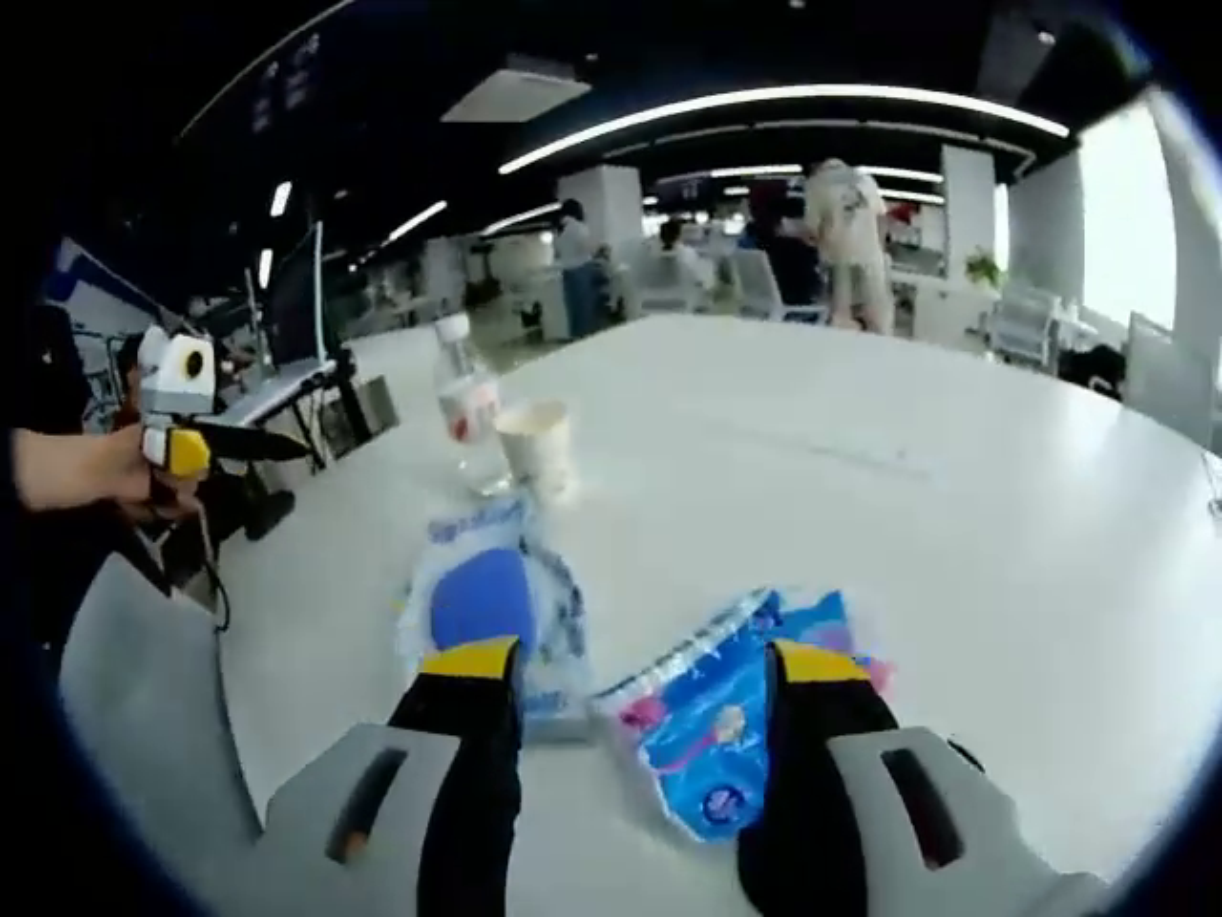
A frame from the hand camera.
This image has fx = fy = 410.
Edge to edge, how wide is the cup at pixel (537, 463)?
0.055 meters.
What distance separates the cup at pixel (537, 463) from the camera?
0.328 meters.
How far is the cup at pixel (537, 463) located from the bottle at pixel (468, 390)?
0.093 meters.
